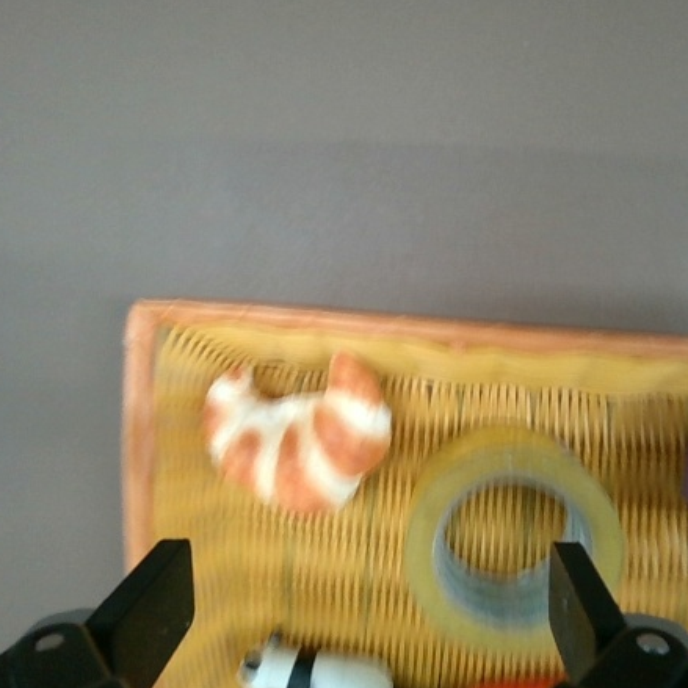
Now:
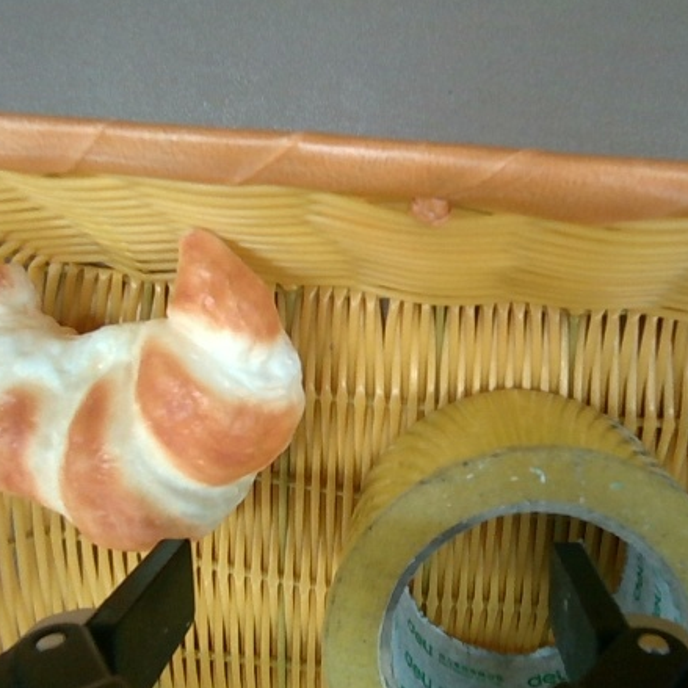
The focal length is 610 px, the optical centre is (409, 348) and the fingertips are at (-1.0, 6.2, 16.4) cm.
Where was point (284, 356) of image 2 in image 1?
[383, 414]
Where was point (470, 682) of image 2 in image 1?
[482, 584]
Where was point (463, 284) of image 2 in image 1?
[473, 374]
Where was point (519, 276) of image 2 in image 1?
[502, 370]
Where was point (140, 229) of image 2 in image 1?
[311, 348]
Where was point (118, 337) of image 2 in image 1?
[296, 402]
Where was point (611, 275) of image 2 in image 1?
[547, 372]
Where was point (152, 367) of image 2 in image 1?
[320, 420]
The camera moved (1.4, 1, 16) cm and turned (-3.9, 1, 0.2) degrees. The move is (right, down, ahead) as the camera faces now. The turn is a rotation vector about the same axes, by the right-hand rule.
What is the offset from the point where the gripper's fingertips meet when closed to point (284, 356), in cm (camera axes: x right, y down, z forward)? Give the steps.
Same point in image 1: (383, 414)
Lens distortion: small
Corrected for the turn = (383, 414) rotated by (3.9, -1, -0.2) degrees = (373, 372)
Disparity in x = 373 − 284 = 89 px
Pixels from centre = 373 − 409 = -36 px
Depth = (focal length × move right − pixels from centre × move ahead) ÷ disparity = (610 × 1.4 − (-36) × 16) ÷ 89 = (854 − (-576)) ÷ 89 = 1430 ÷ 89 = 16.1 cm
Right of the camera = (x − centre x) × depth ÷ focal length = (284 − 409) × 16.1 ÷ 610 = -3.3 cm
Down from the camera = (y − centre y) × depth ÷ focal length = (356 − 348) × 16.1 ÷ 610 = 0.2 cm
Offset = (right, down, depth) − fingertips = (-3.3, 0.2, 16.1) − (-1.0, 6.2, 16.4) = (-2.3, -6.0, -0.3) cm
Is that point where the fingertips would close? no
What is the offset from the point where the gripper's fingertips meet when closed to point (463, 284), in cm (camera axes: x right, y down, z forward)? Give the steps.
Same point in image 1: (473, 374)
Lens distortion: small
Corrected for the turn = (473, 374) rotated by (3.9, -1, -0.2) degrees = (462, 332)
Disparity in y = 332 − 284 = 48 px
Pixels from centre = 332 − 348 = -16 px
Depth = (focal length × move down − pixels from centre × move ahead) ÷ disparity = (610 × 1 − (-16) × 16) ÷ 48 = (610 − (-256)) ÷ 48 = 866 ÷ 48 = 18.0 cm
Right of the camera = (x − centre x) × depth ÷ focal length = (463 − 409) × 18.0 ÷ 610 = 1.6 cm
Down from the camera = (y − centre y) × depth ÷ focal length = (284 − 348) × 18.0 ÷ 610 = -1.9 cm
Offset = (right, down, depth) − fingertips = (1.6, -1.9, 18.0) − (-1.0, 6.2, 16.4) = (2.6, -8.1, 1.6) cm
Is that point where the fingertips would close? no
